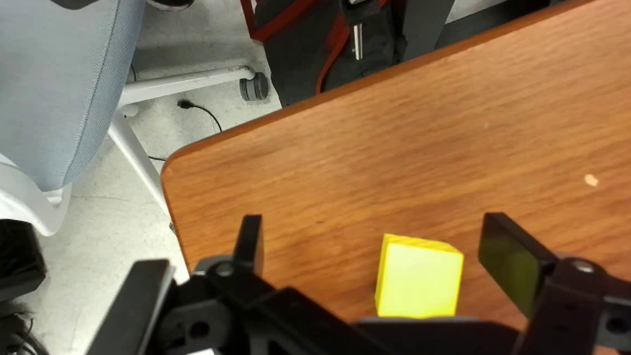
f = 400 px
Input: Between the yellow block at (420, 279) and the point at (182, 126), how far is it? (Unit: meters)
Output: Looks like 0.955 m.
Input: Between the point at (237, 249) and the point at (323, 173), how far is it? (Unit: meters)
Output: Looks like 0.083 m.
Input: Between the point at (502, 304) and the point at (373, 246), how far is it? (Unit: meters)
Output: Looks like 0.063 m.
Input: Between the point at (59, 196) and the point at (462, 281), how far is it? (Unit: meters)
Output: Looks like 0.651 m.
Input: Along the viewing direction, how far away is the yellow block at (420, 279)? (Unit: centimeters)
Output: Around 15.9 cm.
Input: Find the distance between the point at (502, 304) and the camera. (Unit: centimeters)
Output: The point at (502, 304) sits about 18.7 cm away.
